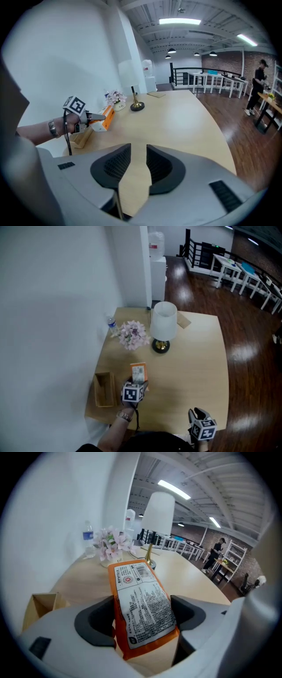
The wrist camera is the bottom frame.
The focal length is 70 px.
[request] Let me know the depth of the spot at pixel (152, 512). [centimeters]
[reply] About 22.9 cm
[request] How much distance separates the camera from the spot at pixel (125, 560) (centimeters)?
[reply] About 42.2 cm
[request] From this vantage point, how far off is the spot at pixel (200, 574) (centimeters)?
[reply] About 46.0 cm
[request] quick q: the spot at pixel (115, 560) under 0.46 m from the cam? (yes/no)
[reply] Yes
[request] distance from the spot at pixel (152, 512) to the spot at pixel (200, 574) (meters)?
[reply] About 0.596 m
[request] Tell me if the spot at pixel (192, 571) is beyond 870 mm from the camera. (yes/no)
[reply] No
